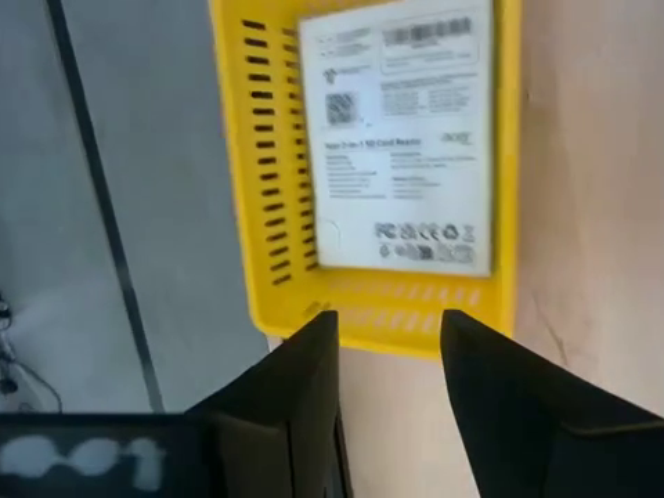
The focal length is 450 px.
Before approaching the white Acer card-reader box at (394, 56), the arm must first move 0 in right and 3 in up.
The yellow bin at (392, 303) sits 3 in from the gripper's fingertips.
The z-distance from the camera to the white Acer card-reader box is 7 in.
